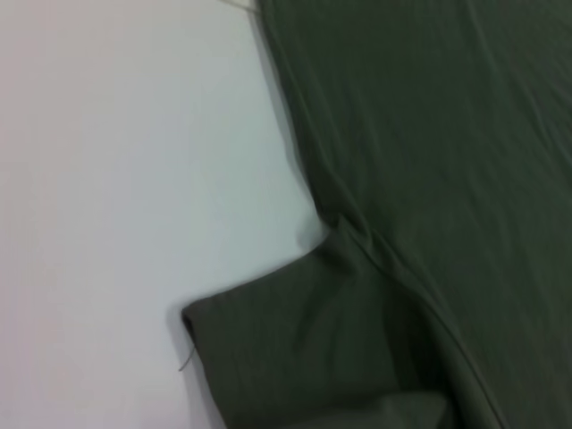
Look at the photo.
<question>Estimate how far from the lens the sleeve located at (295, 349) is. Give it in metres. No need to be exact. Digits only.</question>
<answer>0.22</answer>
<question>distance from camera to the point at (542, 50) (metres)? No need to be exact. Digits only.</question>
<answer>0.51</answer>
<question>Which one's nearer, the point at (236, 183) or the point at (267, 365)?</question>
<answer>point at (267, 365)</answer>
